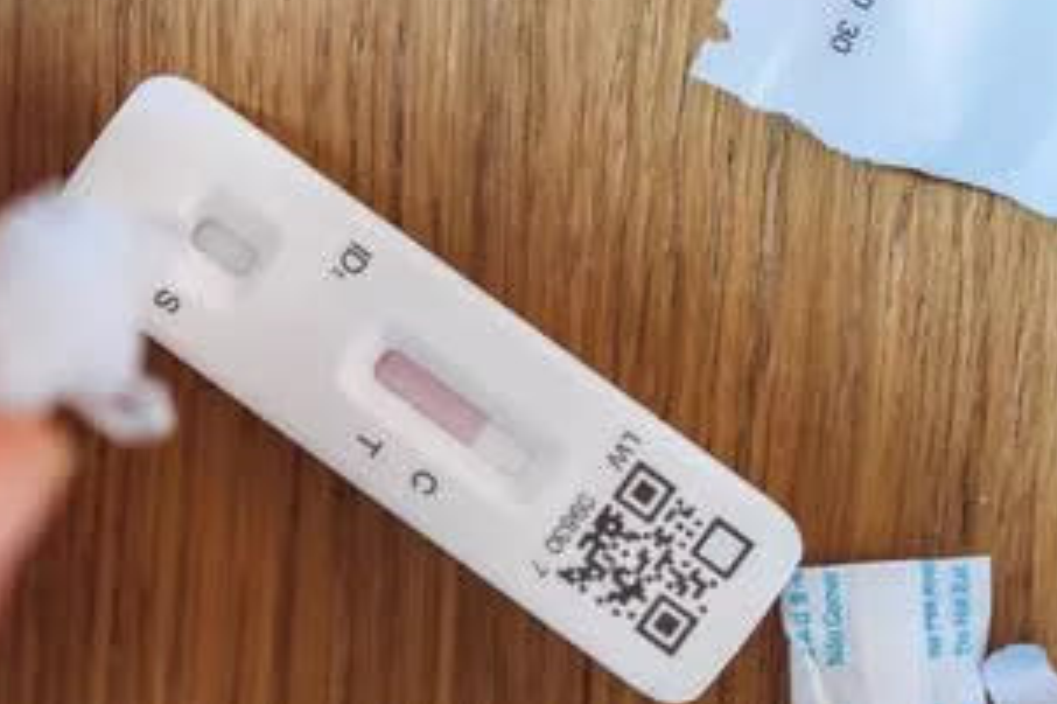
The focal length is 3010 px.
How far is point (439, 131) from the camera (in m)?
0.260
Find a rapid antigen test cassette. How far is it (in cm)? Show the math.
Pixel: (442, 401)
Edges: (106, 134), (743, 639)
Apparent size = √((743 − 106)² + (639 − 134)²) = 813 px
Physical size ≈ 6.9 cm
Depth = focal length × physical size ÷ apparent size = 3010 × 6.9 ÷ 813 = 25.5 cm
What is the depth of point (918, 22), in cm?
26.0
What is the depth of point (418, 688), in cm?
26.2
